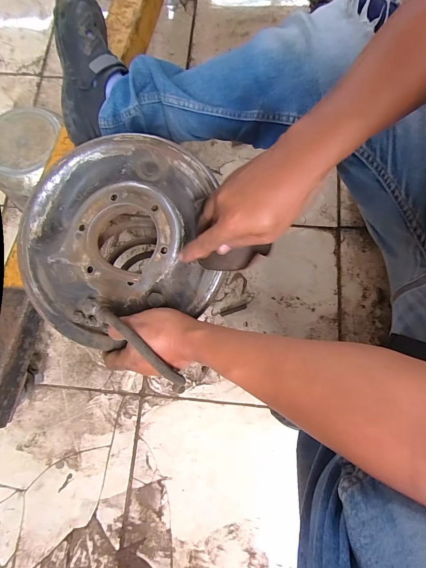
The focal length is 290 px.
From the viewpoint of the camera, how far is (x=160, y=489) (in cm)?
56.0

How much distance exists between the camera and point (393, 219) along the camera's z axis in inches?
13.66

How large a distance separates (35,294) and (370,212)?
43.9 cm

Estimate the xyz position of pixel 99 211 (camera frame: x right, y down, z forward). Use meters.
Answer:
(-0.146, -0.094, 0.381)

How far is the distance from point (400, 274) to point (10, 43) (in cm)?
111.4

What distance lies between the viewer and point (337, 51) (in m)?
0.35

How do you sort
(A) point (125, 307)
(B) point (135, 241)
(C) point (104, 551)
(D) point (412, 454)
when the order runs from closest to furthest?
(D) point (412, 454) < (A) point (125, 307) < (B) point (135, 241) < (C) point (104, 551)

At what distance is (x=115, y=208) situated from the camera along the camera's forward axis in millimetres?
375

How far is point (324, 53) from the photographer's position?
1.186 feet

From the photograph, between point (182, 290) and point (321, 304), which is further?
point (321, 304)

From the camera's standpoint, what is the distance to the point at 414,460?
6.38 inches

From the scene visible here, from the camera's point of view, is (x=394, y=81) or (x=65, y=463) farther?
(x=65, y=463)

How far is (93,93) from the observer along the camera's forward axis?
1.546 ft

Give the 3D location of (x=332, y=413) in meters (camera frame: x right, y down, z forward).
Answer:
(0.080, 0.086, 0.193)

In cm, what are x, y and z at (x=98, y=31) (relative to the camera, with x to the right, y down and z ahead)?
(-18.7, -41.2, 48.6)

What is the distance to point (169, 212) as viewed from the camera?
37.0 cm

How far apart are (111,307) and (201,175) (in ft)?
0.64

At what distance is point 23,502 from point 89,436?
0.16 meters

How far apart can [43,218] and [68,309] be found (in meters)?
0.13

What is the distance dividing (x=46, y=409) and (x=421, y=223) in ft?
2.33

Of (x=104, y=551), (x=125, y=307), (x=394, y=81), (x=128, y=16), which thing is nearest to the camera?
(x=394, y=81)

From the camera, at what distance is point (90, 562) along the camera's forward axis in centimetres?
53.5

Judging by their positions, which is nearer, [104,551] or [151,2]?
[104,551]
